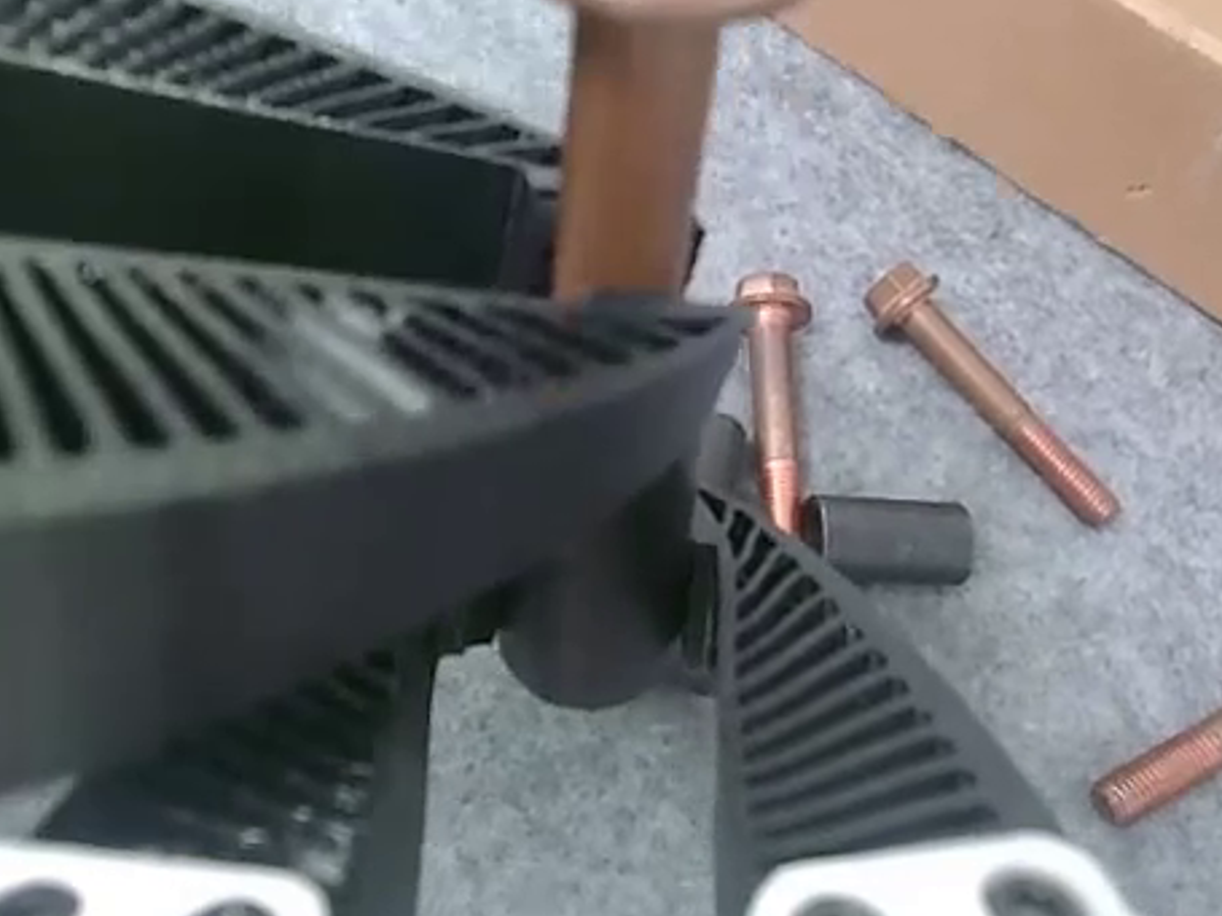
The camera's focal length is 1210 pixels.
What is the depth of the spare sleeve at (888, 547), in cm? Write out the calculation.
Actual span ≈ 1.7 cm
Edges: (888, 498), (888, 581)
Span in pixels = 581 - 498 = 83 px
Distance = focal length × actual span / span in pixels = 1210 × 1.7 / 83 = 24.8 cm
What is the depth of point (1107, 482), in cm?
29.1
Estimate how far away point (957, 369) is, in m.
0.29
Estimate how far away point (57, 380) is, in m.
0.06
